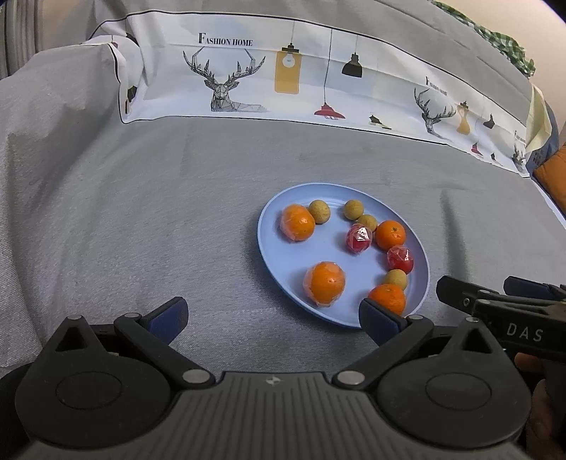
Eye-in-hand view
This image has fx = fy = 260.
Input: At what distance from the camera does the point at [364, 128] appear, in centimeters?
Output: 56.2
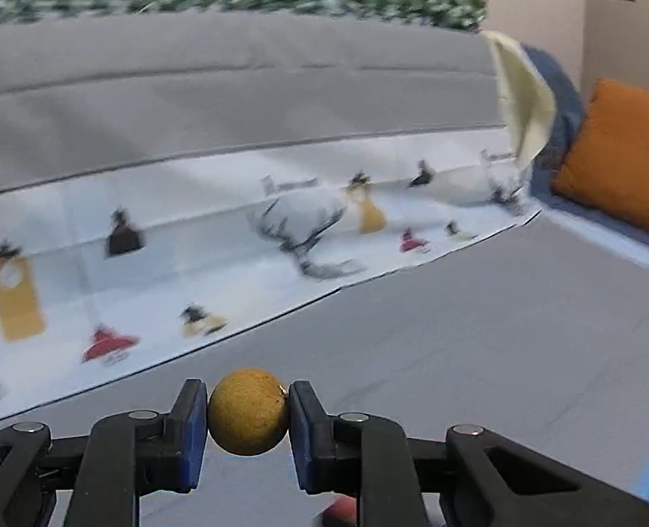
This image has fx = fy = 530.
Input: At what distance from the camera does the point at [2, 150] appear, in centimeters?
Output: 57.1
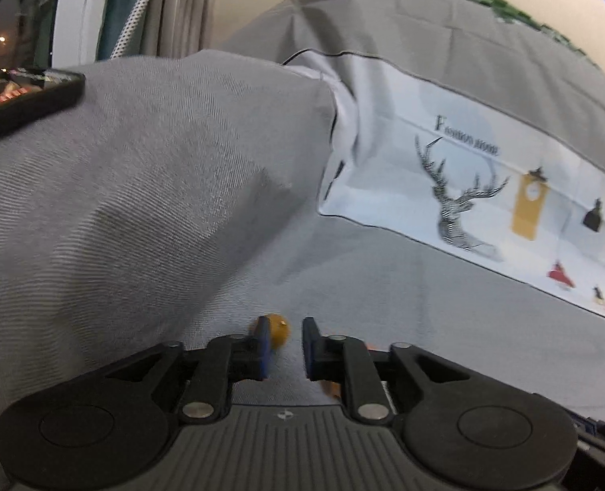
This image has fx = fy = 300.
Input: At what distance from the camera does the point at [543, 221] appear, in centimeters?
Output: 41.7
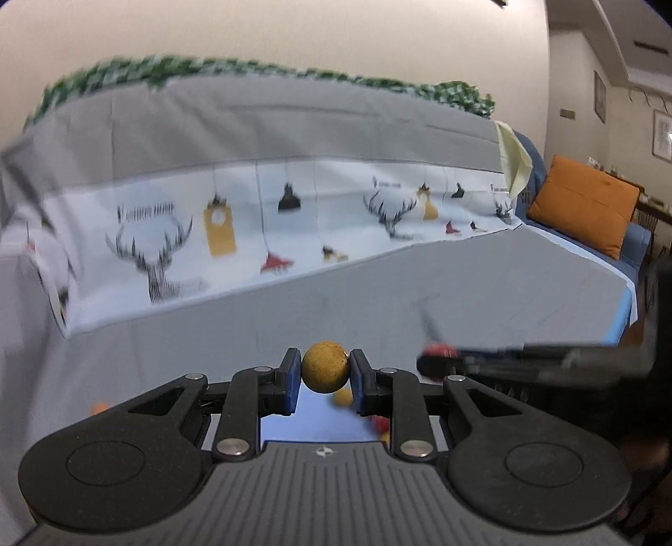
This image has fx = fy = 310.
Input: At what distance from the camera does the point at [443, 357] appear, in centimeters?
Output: 20.1
